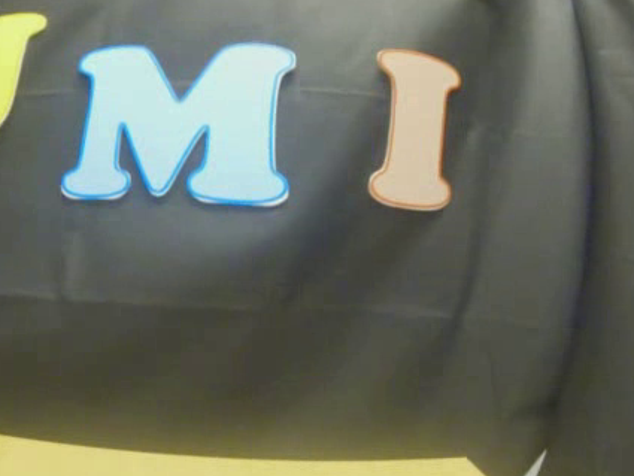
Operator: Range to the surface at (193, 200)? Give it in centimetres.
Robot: Roughly 72.0 centimetres.
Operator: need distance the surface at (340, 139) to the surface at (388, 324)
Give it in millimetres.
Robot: They're about 356 millimetres apart.
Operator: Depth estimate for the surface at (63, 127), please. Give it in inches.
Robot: About 27.4 inches from the camera.
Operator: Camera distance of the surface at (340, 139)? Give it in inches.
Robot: That's 30.4 inches.
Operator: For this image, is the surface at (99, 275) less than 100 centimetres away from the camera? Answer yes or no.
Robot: yes
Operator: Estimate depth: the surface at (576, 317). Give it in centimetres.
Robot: Roughly 81.1 centimetres from the viewpoint.
